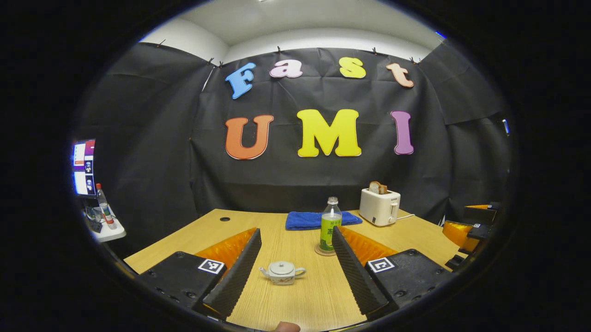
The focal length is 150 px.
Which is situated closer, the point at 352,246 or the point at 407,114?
the point at 352,246

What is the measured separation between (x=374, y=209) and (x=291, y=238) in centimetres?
39.6

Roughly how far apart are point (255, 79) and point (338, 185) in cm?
100.6

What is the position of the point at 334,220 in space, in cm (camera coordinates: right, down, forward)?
(10.5, 16.2, 37.6)

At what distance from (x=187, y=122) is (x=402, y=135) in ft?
4.734

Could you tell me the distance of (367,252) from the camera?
8.6cm

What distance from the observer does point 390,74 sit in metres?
0.698

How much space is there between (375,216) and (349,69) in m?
1.055

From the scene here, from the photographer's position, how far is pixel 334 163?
0.781 m

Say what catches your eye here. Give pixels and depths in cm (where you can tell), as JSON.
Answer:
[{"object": "green-labelled plastic water bottle", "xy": [328, 225]}, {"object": "small white ceramic teapot", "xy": [281, 272], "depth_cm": 22.2}, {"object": "wooden table", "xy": [295, 294]}, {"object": "round coaster", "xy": [319, 251], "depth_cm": 40.1}]

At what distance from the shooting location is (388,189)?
0.752 metres

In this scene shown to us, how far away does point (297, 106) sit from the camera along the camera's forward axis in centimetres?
81.0

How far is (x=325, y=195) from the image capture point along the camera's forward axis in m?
0.780

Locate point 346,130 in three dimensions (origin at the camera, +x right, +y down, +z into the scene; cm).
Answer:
(27.9, -24.2, 77.1)

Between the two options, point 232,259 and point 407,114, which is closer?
point 232,259

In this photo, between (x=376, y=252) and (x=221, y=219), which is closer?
(x=376, y=252)

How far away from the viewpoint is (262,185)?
0.803 meters

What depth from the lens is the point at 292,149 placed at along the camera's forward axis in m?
0.808
